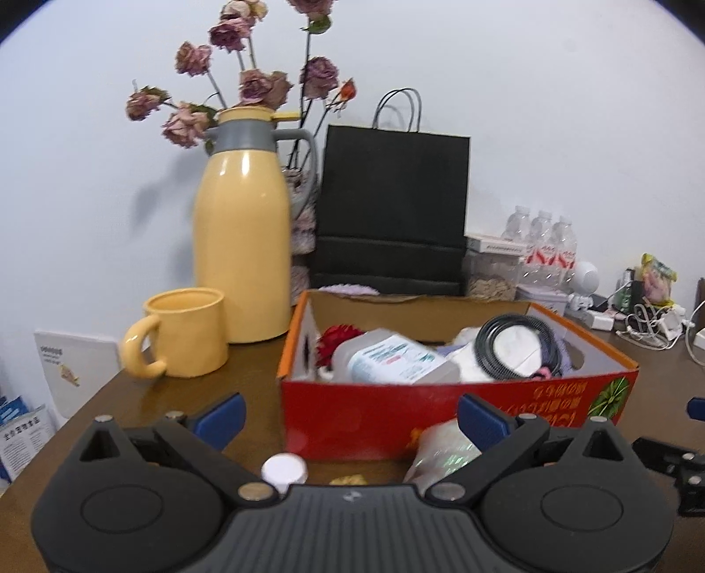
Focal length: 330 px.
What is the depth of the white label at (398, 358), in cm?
24.9
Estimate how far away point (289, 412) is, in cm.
20.1
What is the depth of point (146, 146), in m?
0.56
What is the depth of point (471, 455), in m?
0.16
